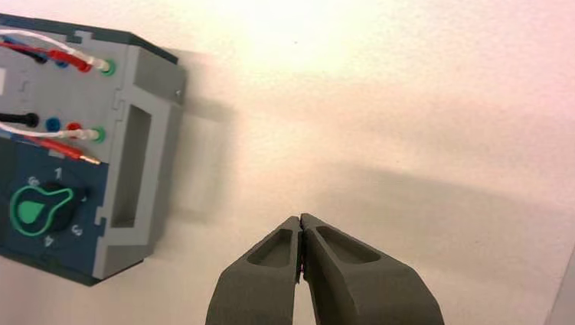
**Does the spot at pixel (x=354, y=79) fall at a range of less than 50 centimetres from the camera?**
yes

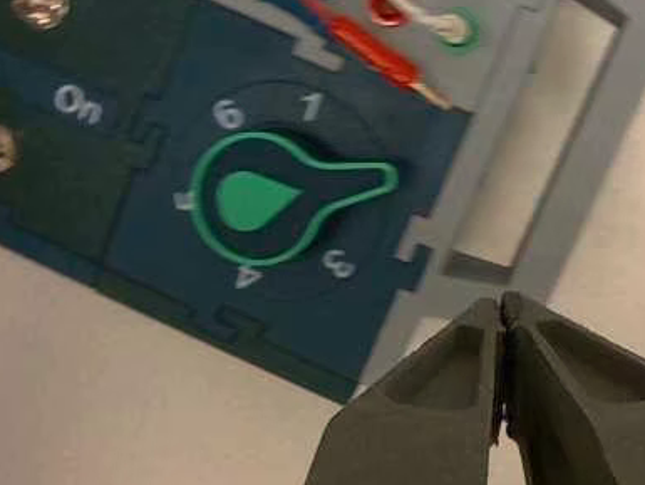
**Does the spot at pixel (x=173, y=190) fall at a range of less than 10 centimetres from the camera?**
no

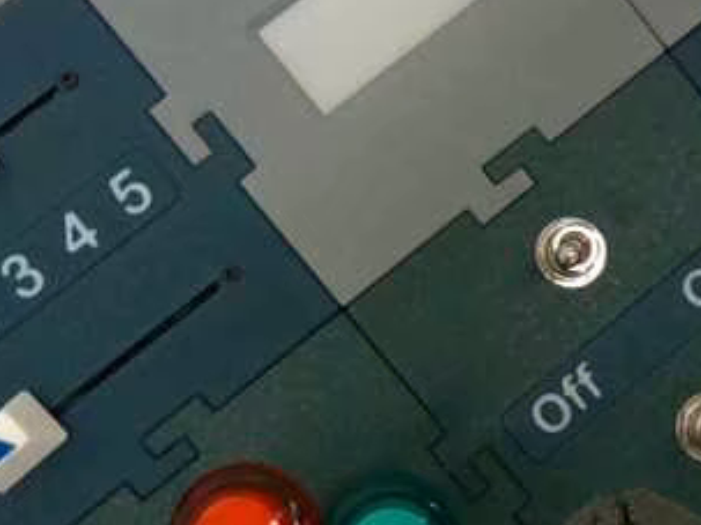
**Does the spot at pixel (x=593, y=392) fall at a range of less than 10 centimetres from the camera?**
no

